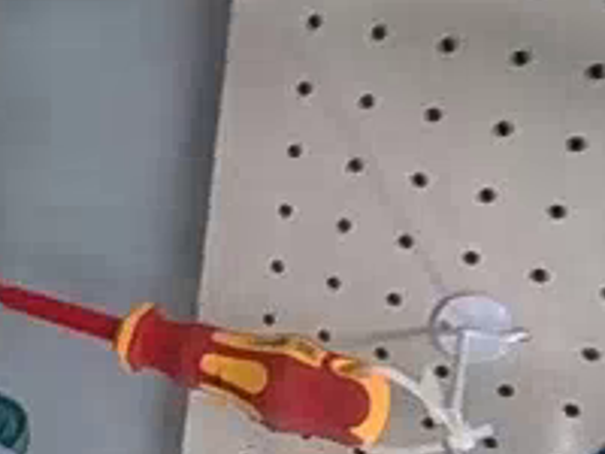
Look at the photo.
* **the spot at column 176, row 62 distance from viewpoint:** 33.8 cm.
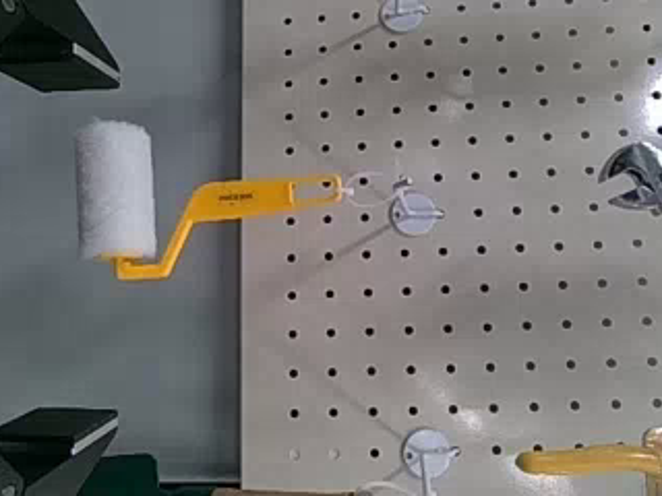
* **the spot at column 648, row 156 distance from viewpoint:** 25.6 cm.
